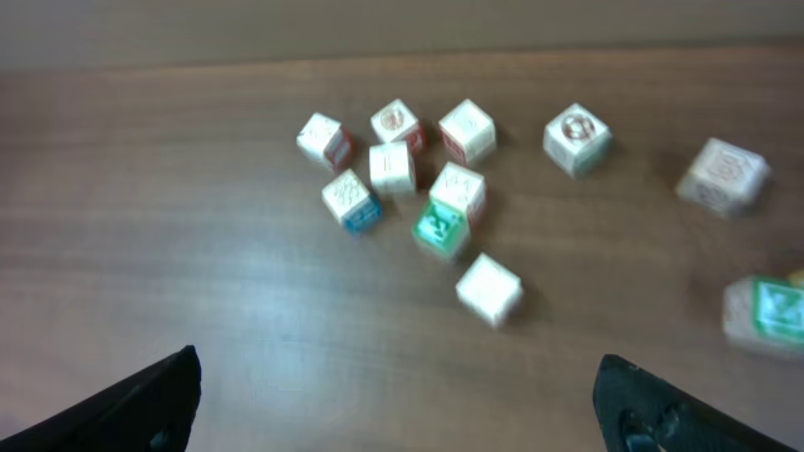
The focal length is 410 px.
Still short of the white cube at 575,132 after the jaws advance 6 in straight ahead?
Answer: Yes.
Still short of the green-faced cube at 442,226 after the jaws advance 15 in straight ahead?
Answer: No.
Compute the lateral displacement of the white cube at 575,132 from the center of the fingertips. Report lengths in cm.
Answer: 12.3 to the right
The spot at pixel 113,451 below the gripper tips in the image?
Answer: Yes.
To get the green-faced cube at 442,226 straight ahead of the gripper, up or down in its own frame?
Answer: down
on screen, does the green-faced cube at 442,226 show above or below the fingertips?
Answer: Above.
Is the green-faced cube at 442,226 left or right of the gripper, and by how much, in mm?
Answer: 30 to the right
